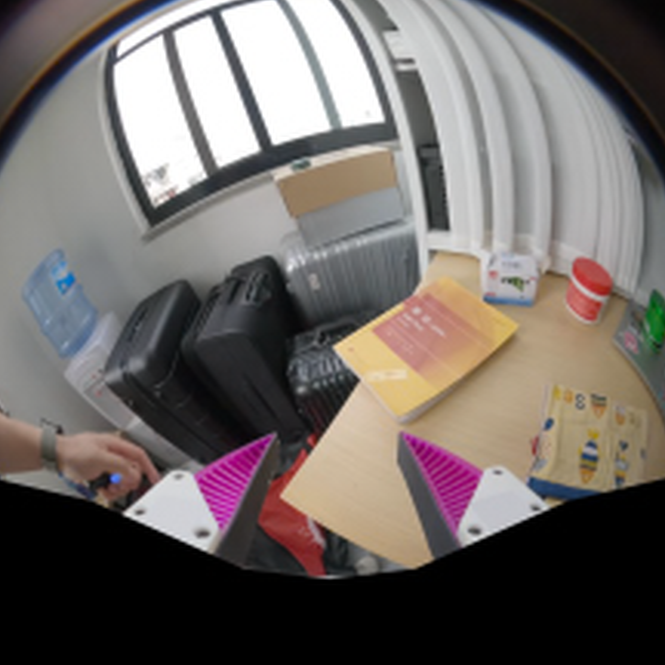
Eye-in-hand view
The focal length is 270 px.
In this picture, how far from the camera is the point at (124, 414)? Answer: 33.7 inches
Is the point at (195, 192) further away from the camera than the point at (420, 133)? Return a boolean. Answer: true
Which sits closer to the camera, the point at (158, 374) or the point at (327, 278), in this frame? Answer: the point at (158, 374)
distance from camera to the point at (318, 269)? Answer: 30.4 inches
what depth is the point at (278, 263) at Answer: 39.3 inches
